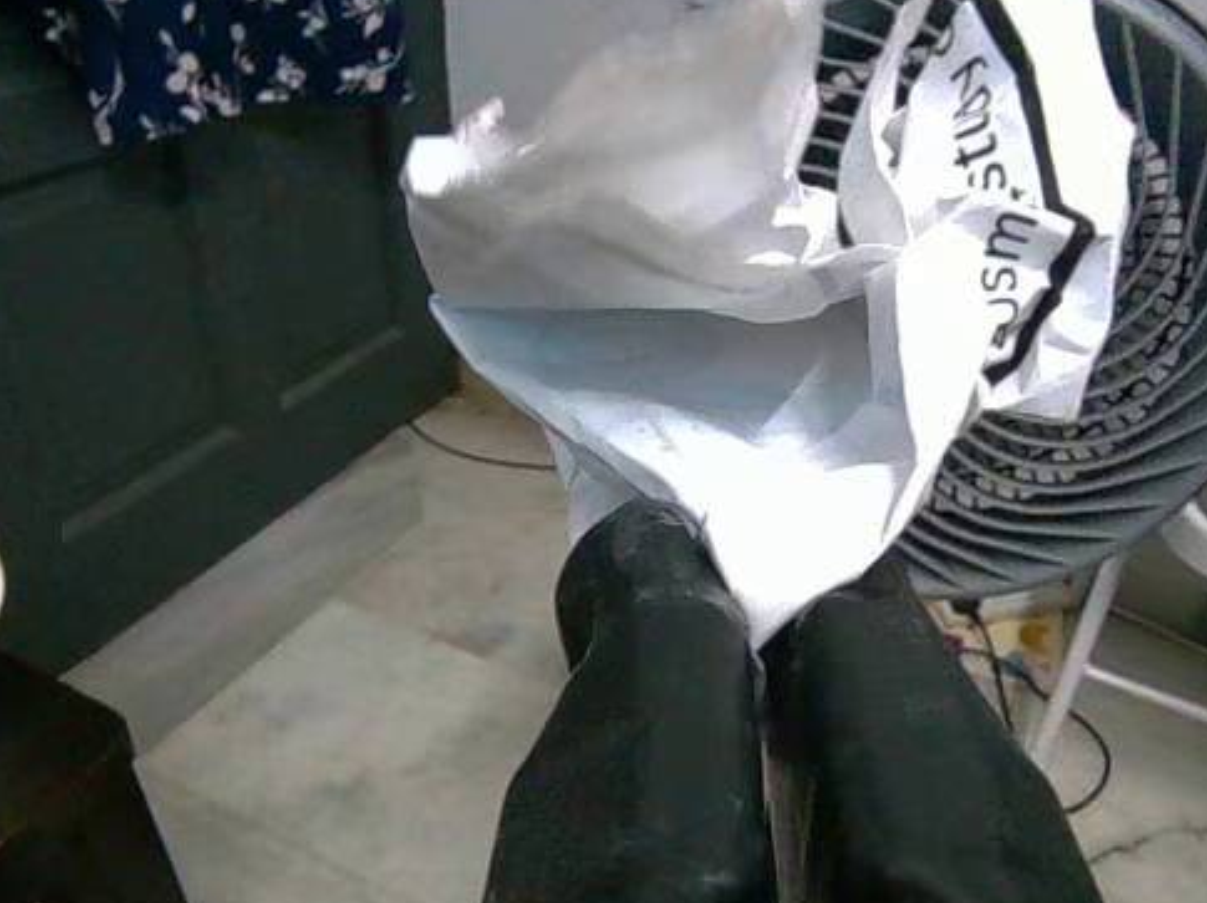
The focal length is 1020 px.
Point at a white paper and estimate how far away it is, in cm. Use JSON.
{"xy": [640, 272], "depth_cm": 9.8}
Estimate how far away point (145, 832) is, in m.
0.57
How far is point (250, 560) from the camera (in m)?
1.23
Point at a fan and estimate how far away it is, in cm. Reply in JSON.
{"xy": [1031, 503], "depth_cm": 42.4}
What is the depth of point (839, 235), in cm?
10.5
